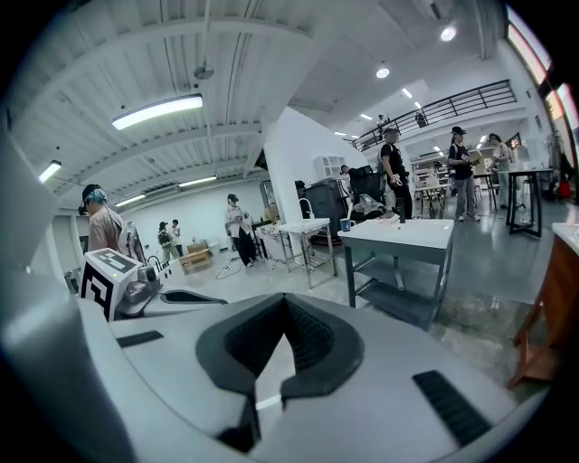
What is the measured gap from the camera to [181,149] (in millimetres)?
2298

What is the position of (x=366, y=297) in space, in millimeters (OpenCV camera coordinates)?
(686, 598, 1031)

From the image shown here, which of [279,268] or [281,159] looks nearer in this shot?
[281,159]

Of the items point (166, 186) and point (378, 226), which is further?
point (166, 186)

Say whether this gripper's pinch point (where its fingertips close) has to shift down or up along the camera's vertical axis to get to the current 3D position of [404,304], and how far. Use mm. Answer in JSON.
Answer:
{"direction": "down", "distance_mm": 531}

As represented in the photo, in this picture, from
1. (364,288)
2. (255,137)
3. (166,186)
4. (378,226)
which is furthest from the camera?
(166,186)

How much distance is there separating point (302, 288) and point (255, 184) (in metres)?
4.518

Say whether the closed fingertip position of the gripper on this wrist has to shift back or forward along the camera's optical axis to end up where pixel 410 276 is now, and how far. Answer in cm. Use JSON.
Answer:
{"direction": "forward", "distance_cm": 61.9}

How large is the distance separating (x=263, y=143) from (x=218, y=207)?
3.020 metres

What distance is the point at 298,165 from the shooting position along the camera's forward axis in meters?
3.109

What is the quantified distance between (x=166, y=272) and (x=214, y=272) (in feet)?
3.723

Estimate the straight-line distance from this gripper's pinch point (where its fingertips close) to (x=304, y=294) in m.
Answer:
1.674

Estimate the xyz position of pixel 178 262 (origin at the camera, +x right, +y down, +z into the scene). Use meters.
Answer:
(-2.460, 0.763, 2.550)

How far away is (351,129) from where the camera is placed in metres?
6.384

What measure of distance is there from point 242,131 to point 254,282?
2.771 meters

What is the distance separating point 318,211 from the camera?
2145 mm

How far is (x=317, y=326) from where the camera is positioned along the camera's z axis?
70mm

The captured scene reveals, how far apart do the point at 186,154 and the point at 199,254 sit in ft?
9.125

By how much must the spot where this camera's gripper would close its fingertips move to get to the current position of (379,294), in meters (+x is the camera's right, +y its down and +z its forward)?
(0.807, 0.523, 0.899)

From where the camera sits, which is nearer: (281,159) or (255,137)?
(281,159)

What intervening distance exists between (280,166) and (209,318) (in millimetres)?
2367

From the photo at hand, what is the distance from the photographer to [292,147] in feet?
9.980

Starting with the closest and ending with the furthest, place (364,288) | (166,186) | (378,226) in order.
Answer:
(378,226)
(364,288)
(166,186)

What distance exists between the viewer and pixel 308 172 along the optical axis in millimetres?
3221

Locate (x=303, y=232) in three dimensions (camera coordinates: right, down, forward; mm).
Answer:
(182, 49, 1630)

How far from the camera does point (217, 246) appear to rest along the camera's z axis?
15.298 feet

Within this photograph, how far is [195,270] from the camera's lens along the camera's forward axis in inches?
129.29
